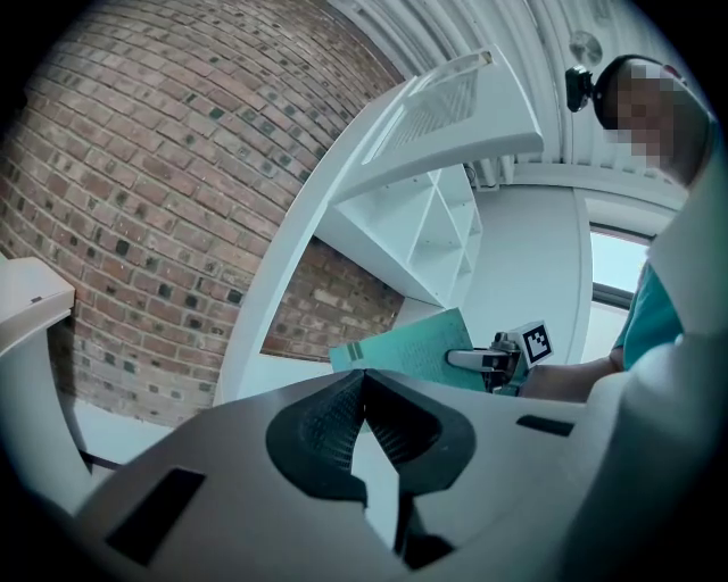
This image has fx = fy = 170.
closest between the spot at pixel (320, 284) and the spot at pixel (505, 206) = The spot at pixel (320, 284).
the spot at pixel (377, 323) to the spot at pixel (284, 143) dist = 911 millimeters.
distance from camera to the spot at pixel (284, 143) = 447 millimeters.
depth at the spot at pixel (297, 138) = 467 millimeters.
the spot at pixel (388, 262) / the spot at pixel (297, 138) distance = 547 millimeters.
the spot at pixel (388, 262) depth (from camera) = 493 millimeters.
the spot at pixel (377, 323) z distance from camera = 942 millimeters.
the spot at pixel (480, 269) depth value = 1281 millimeters.
